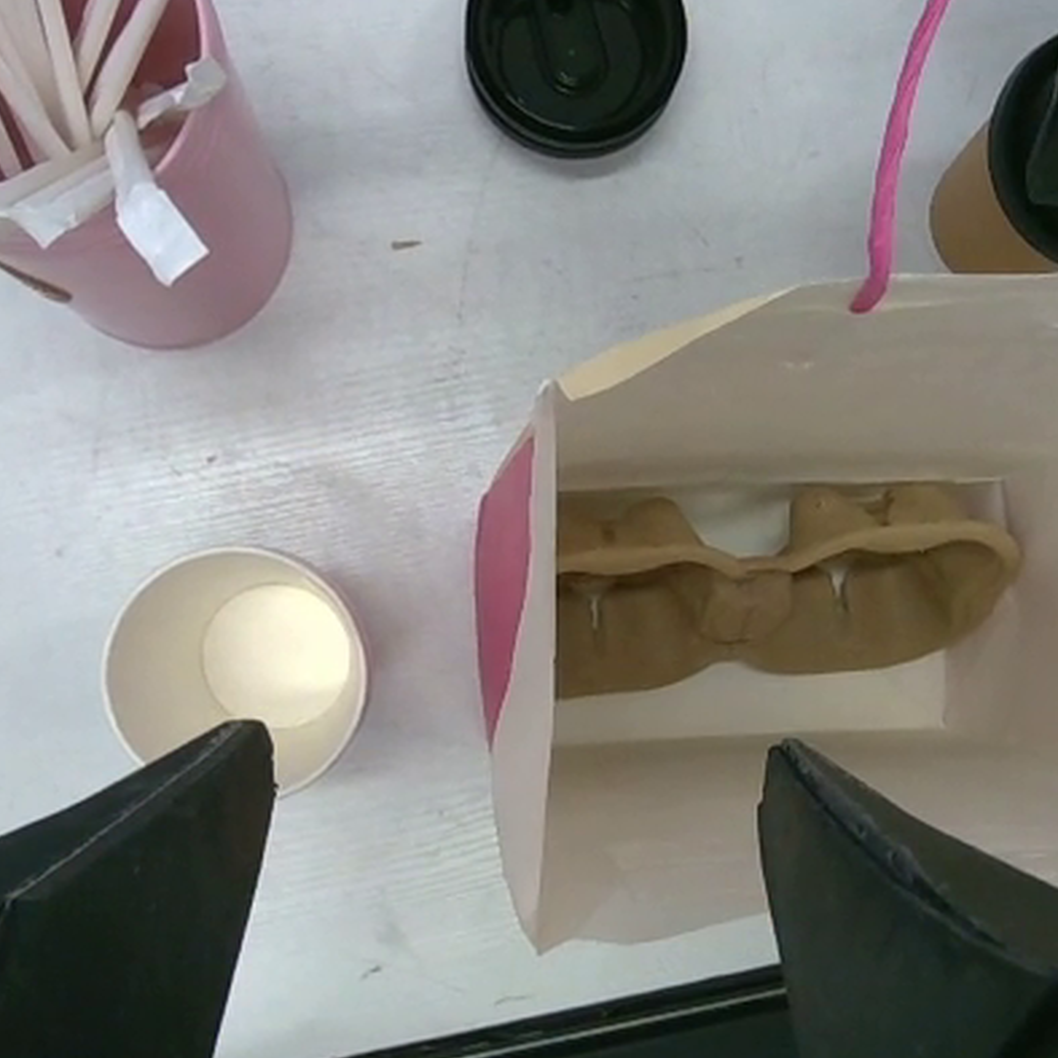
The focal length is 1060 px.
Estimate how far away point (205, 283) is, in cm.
37.7
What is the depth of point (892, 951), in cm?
9.0
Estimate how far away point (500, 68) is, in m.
0.43
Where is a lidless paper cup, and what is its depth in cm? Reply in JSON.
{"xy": [234, 669], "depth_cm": 43.5}
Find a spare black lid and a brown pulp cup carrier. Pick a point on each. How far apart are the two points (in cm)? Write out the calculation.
Spare black lid: pixel (578, 57), depth ≈ 43.5 cm
Brown pulp cup carrier: pixel (782, 581), depth ≈ 40.9 cm
Gap in the image plane ≈ 23.2 cm
Depth gap = 43.5 - 40.9 = 2.6 cm
Straight-line distance = √(gap in the image plane² + depth gap²) = √(23.2² + 2.6²) = 23.3 cm
